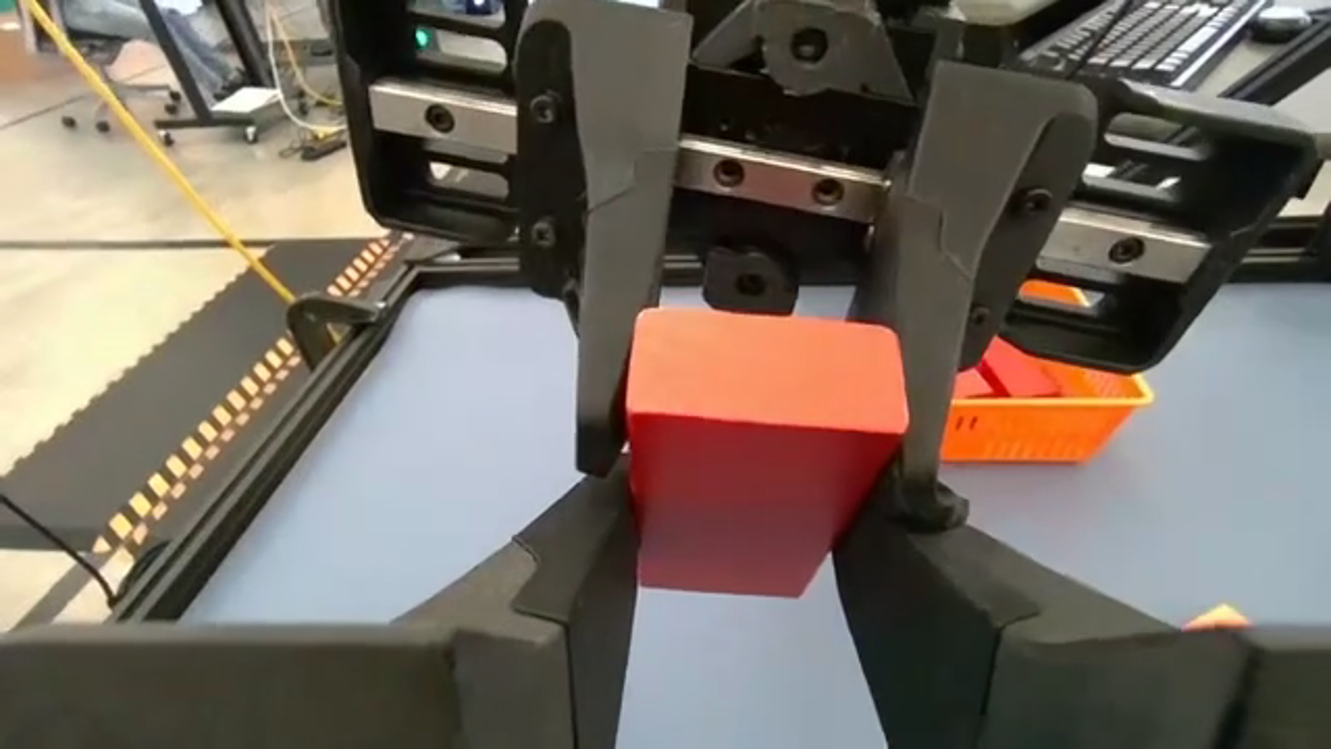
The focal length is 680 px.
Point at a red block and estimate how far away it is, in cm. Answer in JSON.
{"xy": [764, 398], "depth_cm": 8.1}
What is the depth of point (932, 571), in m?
0.07
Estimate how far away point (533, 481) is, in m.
0.40
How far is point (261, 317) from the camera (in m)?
2.31
